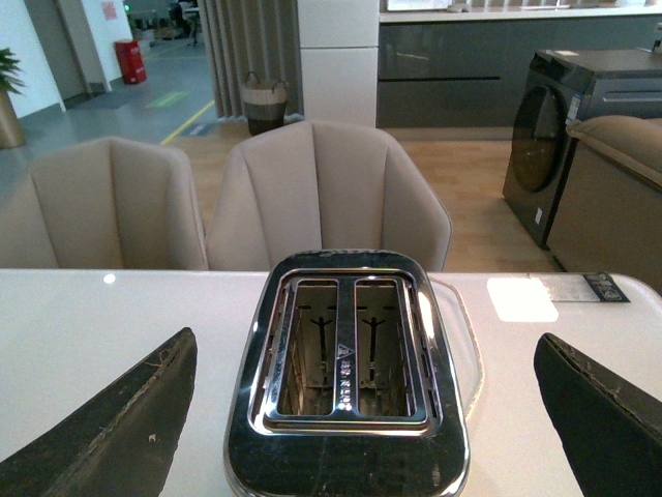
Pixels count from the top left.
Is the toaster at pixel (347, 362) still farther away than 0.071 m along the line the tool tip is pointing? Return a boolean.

true

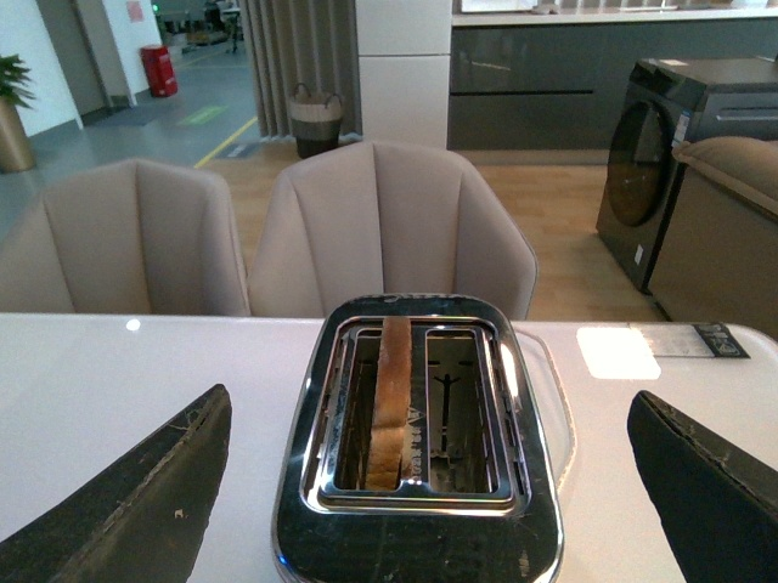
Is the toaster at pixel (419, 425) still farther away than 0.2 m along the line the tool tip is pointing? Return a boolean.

false

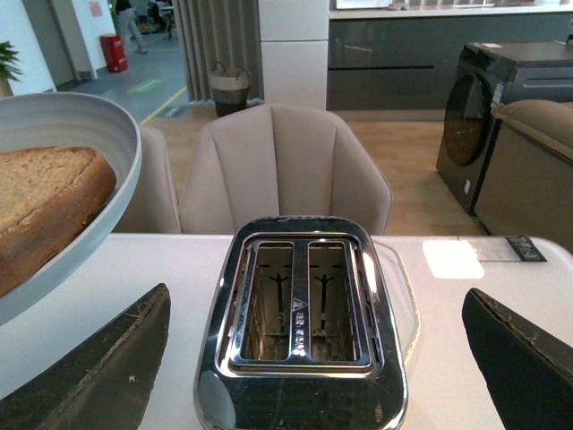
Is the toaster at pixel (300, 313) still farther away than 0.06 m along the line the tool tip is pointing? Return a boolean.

true

